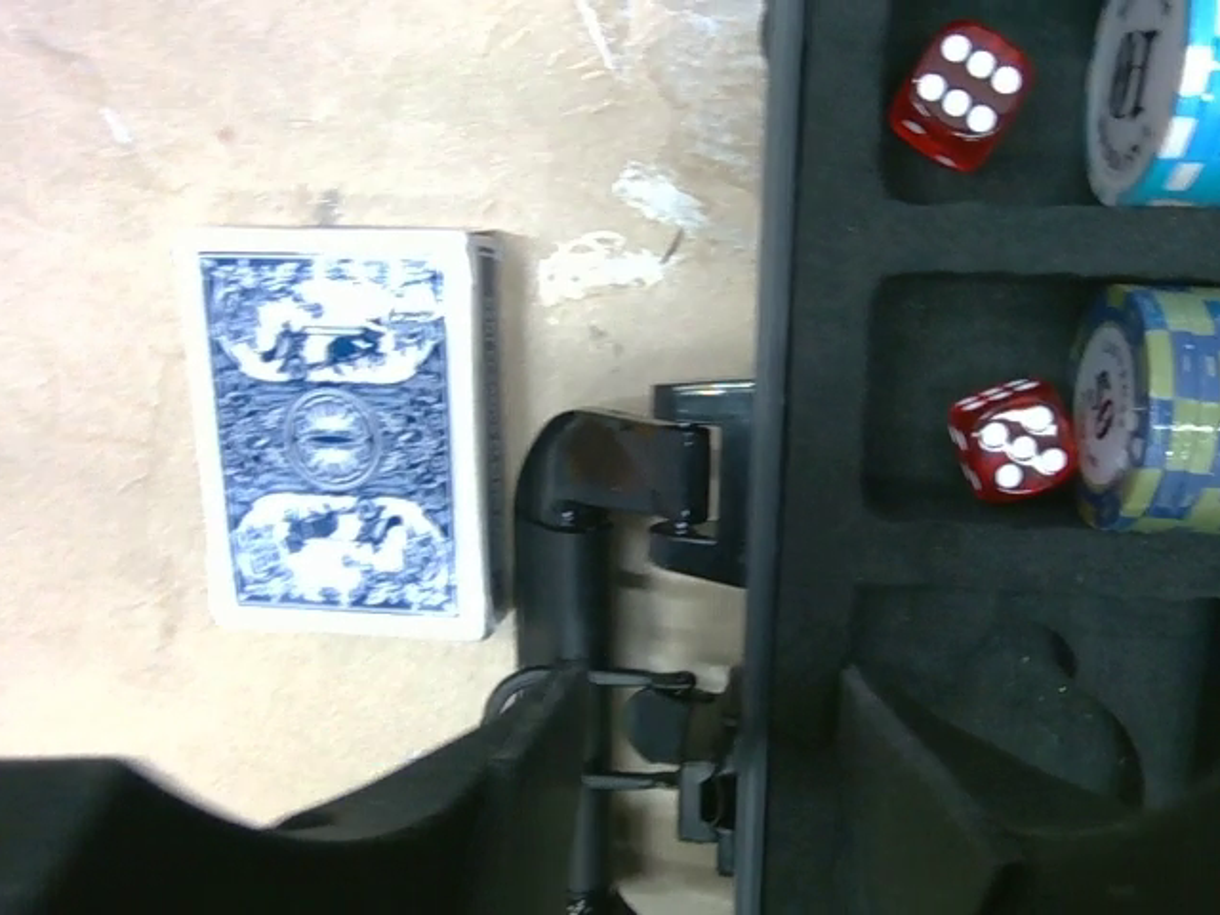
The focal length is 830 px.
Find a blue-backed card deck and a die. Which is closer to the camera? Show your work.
Blue-backed card deck: at (344, 342), depth ≈ 17.7 cm
Die: at (955, 105), depth ≈ 13.1 cm
Compare the depths: 13.1 < 17.7
Closer: die
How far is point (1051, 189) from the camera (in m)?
0.14
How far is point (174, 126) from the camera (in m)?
0.19
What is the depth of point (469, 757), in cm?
9.0
